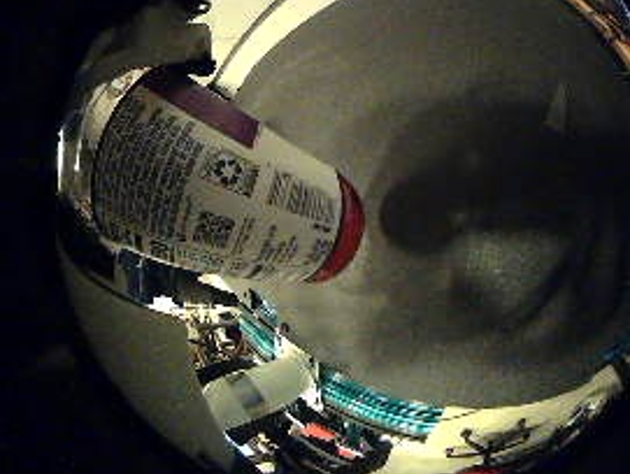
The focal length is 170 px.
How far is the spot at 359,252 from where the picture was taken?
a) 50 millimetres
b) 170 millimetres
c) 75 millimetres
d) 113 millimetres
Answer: b)
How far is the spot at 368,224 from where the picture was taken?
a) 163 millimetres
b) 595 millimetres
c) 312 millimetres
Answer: a)
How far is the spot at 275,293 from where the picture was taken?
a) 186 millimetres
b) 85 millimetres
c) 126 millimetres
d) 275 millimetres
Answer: d)
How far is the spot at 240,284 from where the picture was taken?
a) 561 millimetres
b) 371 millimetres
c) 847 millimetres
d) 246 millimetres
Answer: b)
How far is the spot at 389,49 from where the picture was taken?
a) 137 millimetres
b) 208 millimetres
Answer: a)
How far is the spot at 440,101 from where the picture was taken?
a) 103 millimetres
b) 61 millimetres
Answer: a)
